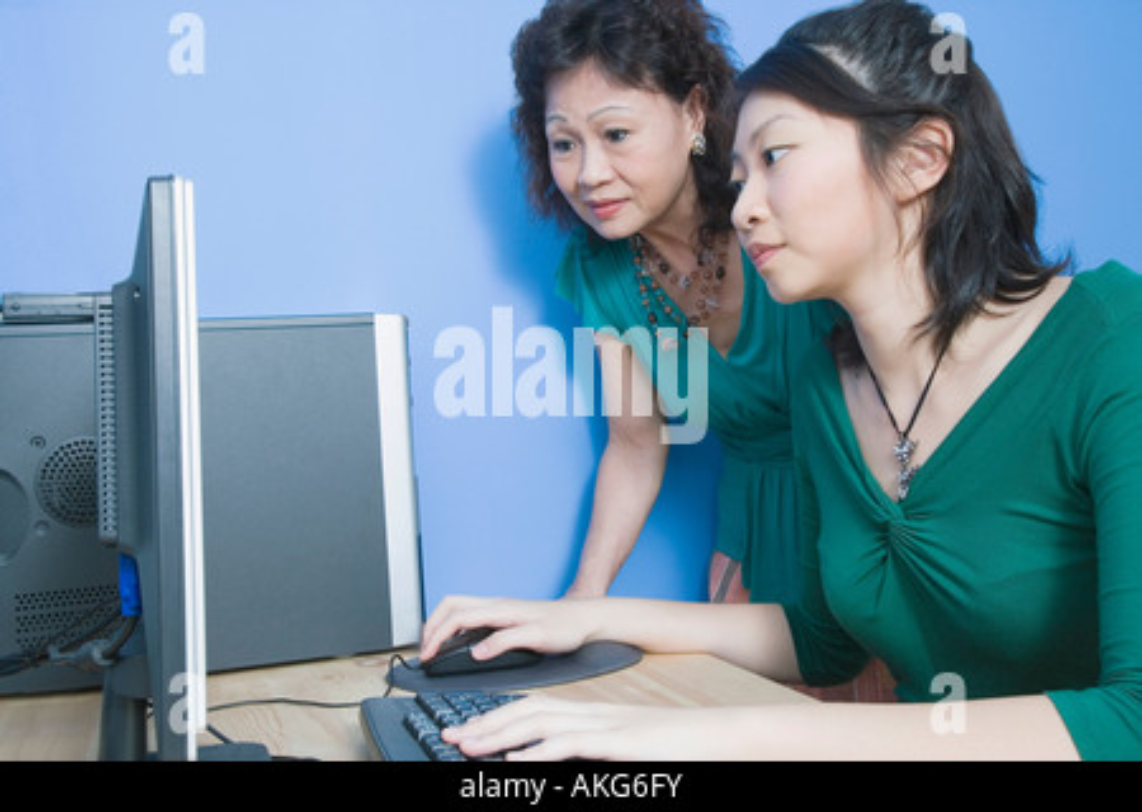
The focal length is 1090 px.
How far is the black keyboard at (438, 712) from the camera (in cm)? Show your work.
Opposite edges: (363, 701), (516, 700)
Actual size ≈ 11.6 cm
Apparent size = √((516 − 363)² + (701 − 700)²) = 153 px
Distance from the camera = focal length × actual size / apparent size = 1090 × 11.6 / 153 = 82.6 cm
